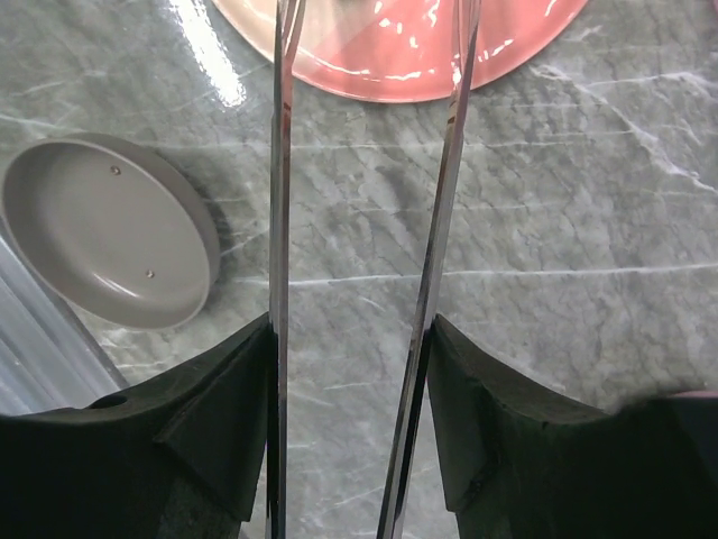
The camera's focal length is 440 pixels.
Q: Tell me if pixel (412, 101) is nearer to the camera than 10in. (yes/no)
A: Yes.
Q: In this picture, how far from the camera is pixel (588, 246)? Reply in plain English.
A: Measured from the camera, pixel (588, 246) is 25.6cm away.
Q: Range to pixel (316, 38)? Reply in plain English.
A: From the lens, pixel (316, 38) is about 21.0cm away.
